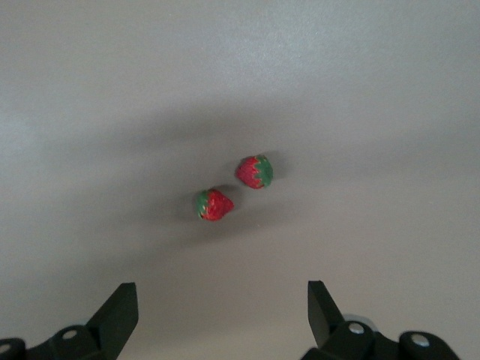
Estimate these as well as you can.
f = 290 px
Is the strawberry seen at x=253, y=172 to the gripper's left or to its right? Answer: Right
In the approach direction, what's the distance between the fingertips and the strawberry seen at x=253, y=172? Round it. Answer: Approx. 12 cm
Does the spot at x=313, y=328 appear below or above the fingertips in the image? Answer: Below
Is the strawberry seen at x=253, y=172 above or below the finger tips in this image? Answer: Above
